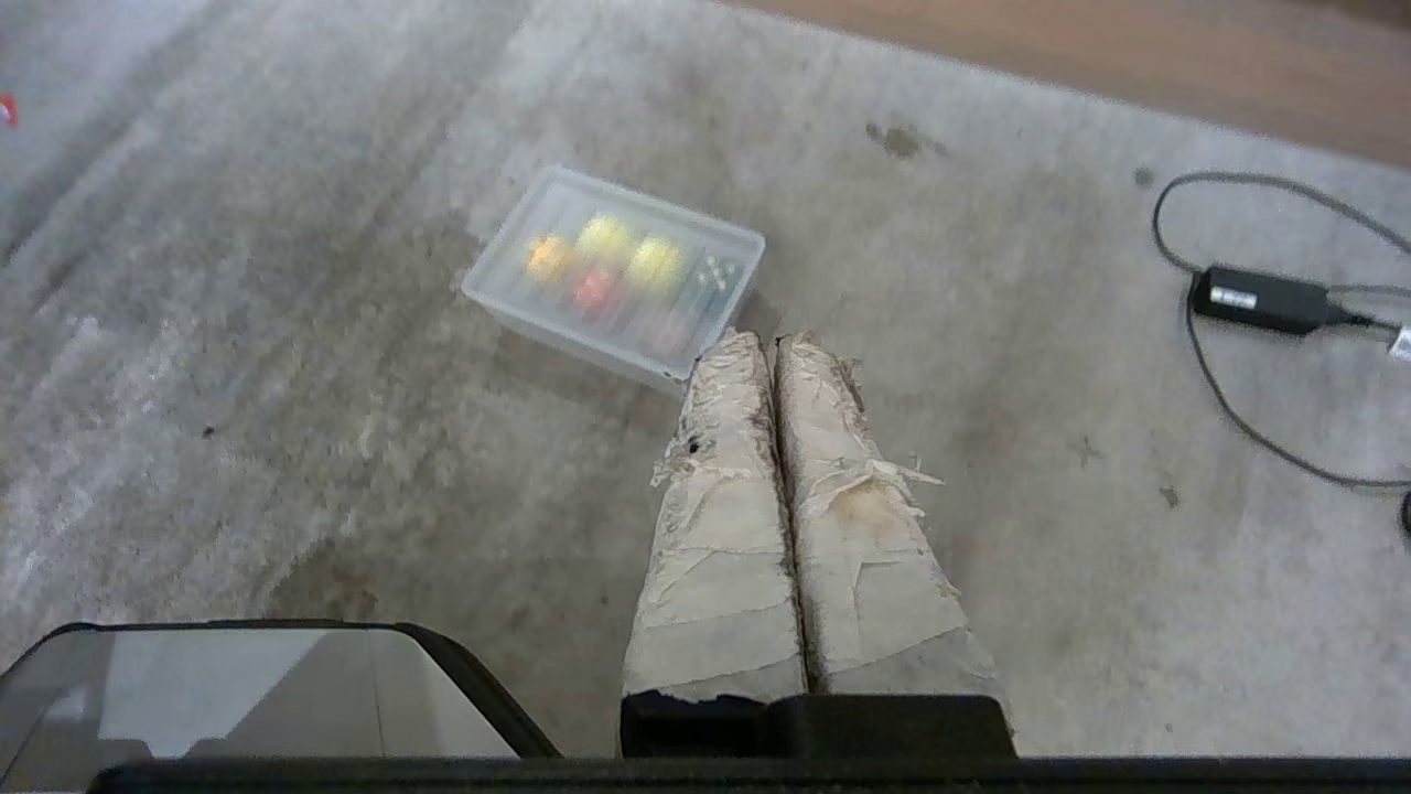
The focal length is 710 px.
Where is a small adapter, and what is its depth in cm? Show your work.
Location: (1281, 304)
Edges: (1192, 287), (1370, 321)
Apparent size = sqrt((1370 - 1192)^2 + (321 - 287)^2) = 181 px
True size: about 18.0 cm
Depth = focal length * true size / apparent size = 710 * 18.0 / 181 = 70.6 cm
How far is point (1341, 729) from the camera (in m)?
0.582
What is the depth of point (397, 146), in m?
0.896
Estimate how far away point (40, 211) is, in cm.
89.5
